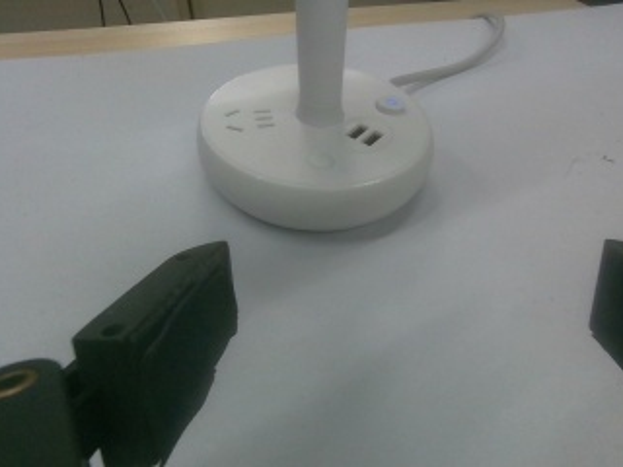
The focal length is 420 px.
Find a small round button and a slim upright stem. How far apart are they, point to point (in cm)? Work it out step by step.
Small round button: pixel (388, 107), depth: about 22.0 cm
Slim upright stem: pixel (324, 59), depth: about 18.3 cm
Offset in the image plane: about 3.1 cm
Depth offset = 22.0 - 18.3 = 3.7 cm
Total distance = sqrt(offset in the image plane^2 + depth offset^2) = sqrt(3.1^2 + 3.7^2) = 4.8 cm
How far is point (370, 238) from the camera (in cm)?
19.8
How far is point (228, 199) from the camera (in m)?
0.191
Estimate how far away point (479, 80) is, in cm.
32.5
